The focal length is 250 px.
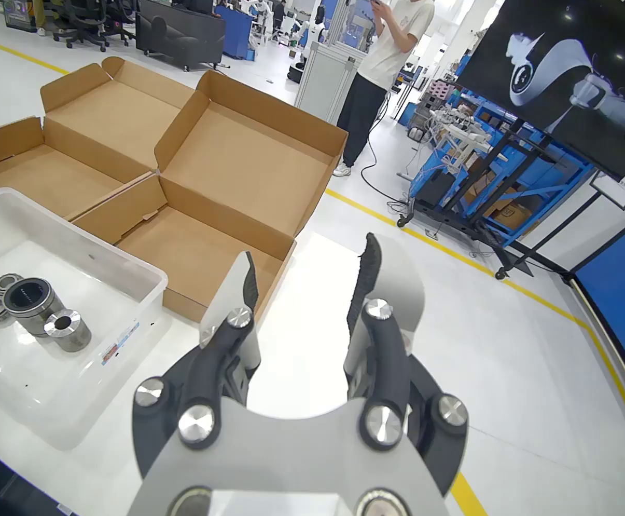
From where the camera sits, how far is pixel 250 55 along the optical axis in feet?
13.071

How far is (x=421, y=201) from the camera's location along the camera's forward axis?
221.3 cm

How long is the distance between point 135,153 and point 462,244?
2511 mm

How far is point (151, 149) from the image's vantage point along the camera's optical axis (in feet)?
1.659

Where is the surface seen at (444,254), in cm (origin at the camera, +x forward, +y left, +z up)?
(204.6, -106.9, 3.0)

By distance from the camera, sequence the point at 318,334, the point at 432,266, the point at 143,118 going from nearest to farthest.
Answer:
the point at 318,334 → the point at 143,118 → the point at 432,266

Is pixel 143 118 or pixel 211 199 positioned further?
pixel 143 118

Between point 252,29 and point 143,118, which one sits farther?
point 252,29

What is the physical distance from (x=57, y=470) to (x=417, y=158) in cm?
421.3

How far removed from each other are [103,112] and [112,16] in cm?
370.4

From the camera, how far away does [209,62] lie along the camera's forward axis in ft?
9.465

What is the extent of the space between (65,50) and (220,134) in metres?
3.368

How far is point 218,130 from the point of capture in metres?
0.504

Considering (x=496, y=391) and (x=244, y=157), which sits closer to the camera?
(x=244, y=157)

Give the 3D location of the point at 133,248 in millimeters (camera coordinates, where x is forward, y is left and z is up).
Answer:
(427, 328, 18)

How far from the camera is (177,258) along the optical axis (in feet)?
1.465

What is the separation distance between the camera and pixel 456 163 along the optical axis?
6.802ft

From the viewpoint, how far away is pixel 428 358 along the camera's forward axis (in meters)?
1.286

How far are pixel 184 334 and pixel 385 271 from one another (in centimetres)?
37.5

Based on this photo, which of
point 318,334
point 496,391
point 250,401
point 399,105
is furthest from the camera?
point 399,105

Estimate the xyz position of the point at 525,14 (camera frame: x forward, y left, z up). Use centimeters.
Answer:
(118.4, -117.0, 132.2)

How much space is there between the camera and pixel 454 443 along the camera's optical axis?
0.064 meters

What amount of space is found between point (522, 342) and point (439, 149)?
164.8 cm
